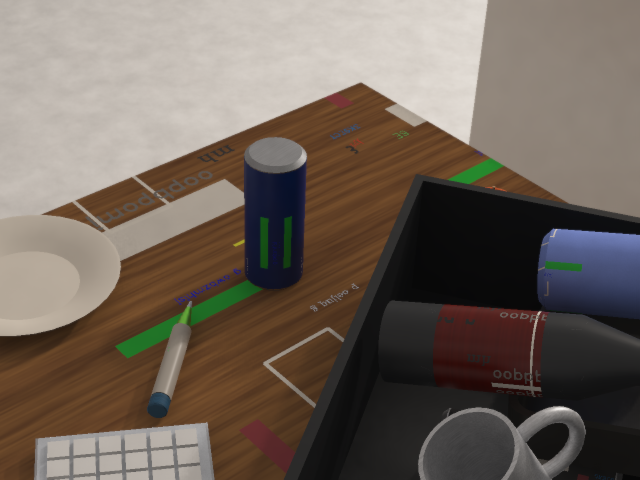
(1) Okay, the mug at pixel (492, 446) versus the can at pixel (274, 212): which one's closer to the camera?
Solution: the mug
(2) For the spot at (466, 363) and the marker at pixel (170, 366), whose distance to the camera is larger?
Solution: the marker at pixel (170, 366)
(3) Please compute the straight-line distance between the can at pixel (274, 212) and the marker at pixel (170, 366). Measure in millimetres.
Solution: 158 millimeters
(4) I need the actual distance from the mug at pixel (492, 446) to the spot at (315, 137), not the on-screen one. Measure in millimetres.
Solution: 582 millimeters
